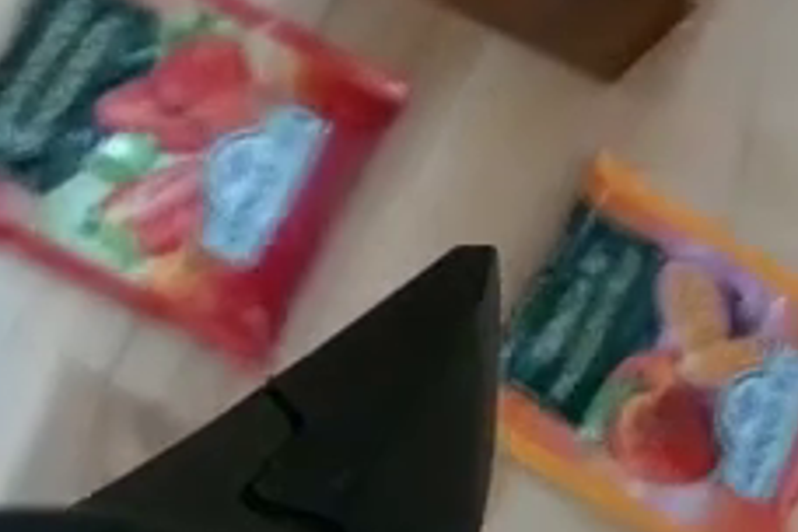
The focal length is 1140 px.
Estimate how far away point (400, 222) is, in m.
0.231
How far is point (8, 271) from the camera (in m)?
0.207
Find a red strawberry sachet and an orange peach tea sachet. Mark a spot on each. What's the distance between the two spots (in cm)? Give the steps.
Red strawberry sachet: pixel (152, 148), depth: about 21.7 cm
Orange peach tea sachet: pixel (673, 348), depth: about 23.8 cm
Offset across the image: about 11.0 cm
Depth offset = 23.8 - 21.7 = 2.1 cm
Straight-line distance = sqrt(offset across the image^2 + depth offset^2) = sqrt(11.0^2 + 2.1^2) = 11.2 cm
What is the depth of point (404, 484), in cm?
7.0
